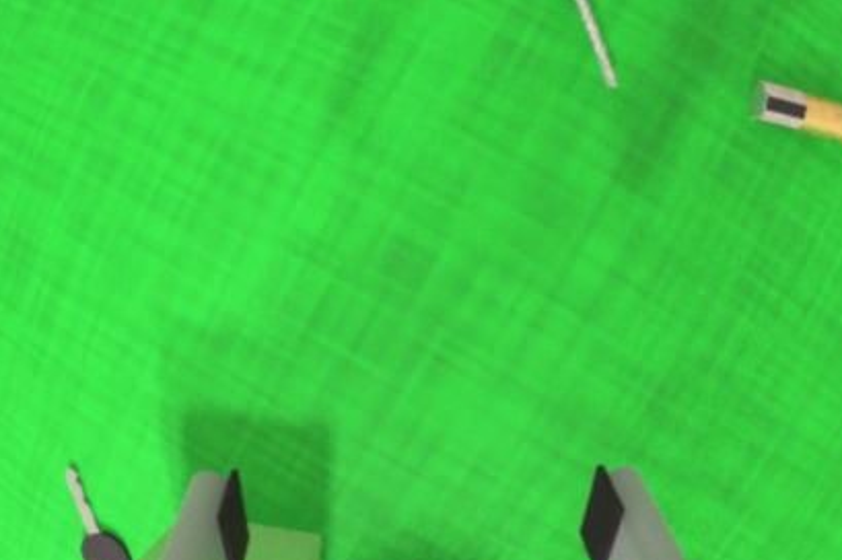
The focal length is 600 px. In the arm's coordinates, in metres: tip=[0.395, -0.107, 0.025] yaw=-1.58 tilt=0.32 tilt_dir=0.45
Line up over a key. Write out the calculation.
Key: pixel (99, 544)
Going straight down, the gripper lands at: (436, 405)
Gap right in the picture ~ -0.146 m
Gap up in the picture ~ -0.073 m
Picture right, in the arm's axes = (cos(yaw), sin(yaw)) = (cos(-1.58), sin(-1.58)) = (-0.009, -1.000)
Picture up, in the arm's axes = (-sin(yaw), cos(yaw)) = (1.000, -0.009)
Move = gap right * picture right + gap up * picture up = -0.146 * (-0.009, -1.000) + (-0.073) * (1.000, -0.009) = (-0.072, 0.147) m
New position = tip + move = (0.395, -0.107) + (-0.072, 0.147) = (0.323, 0.040) m
Length of the move = sqrt((-0.072)**2 + 0.147**2) = 0.164 m
Already lined up (within 0.02 m)? 0.164 >= 0.02, so no
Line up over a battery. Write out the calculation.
Battery: pixel (812, 114)
Going straight down, the gripper lands at: (436, 405)
Gap right in the picture ~ 0.132 m
Gap up in the picture ~ 0.107 m
Picture right, in the arm's axes = (cos(yaw), sin(yaw)) = (cos(-1.58), sin(-1.58)) = (-0.009, -1.000)
Picture up, in the arm's axes = (-sin(yaw), cos(yaw)) = (1.000, -0.009)
Move = gap right * picture right + gap up * picture up = 0.132 * (-0.009, -1.000) + 0.107 * (1.000, -0.009) = (0.106, -0.133) m
New position = tip + move = (0.395, -0.107) + (0.106, -0.133) = (0.501, -0.240) m
Length of the move = sqrt(0.106**2 + (-0.133)**2) = 0.170 m
Already lined up (within 0.02 m)? 0.170 >= 0.02, so no
